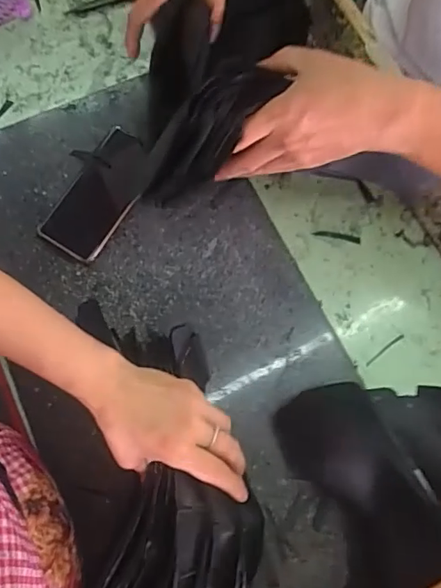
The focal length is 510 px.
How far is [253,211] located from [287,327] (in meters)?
0.141

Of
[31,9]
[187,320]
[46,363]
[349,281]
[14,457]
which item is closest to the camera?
[46,363]

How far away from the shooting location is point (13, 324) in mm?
380

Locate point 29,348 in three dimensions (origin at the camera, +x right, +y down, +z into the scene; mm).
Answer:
(-152, 43, 387)

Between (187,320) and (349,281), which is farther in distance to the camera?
(349,281)

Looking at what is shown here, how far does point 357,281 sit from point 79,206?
337mm

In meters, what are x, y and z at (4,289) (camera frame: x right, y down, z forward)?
(-0.172, -0.004, 0.385)

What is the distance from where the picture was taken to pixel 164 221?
1.942 ft

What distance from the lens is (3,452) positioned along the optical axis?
438mm

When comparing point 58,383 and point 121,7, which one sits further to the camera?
point 121,7

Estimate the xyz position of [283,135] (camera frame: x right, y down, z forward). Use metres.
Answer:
(0.055, -0.145, 0.479)

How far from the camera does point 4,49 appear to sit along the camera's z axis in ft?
2.177

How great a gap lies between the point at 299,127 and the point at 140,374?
261mm

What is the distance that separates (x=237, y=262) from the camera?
1.912ft

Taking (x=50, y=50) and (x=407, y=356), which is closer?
(x=407, y=356)

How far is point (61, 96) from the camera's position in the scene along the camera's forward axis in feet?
2.138

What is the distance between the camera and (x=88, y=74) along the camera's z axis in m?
0.672

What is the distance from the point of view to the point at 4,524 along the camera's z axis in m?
0.309

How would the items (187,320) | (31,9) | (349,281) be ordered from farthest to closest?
(31,9) → (349,281) → (187,320)

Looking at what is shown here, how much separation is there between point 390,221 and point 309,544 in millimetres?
378

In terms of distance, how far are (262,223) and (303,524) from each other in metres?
0.319

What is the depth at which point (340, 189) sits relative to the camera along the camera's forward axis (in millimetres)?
655

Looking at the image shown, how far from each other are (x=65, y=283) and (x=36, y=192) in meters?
0.120
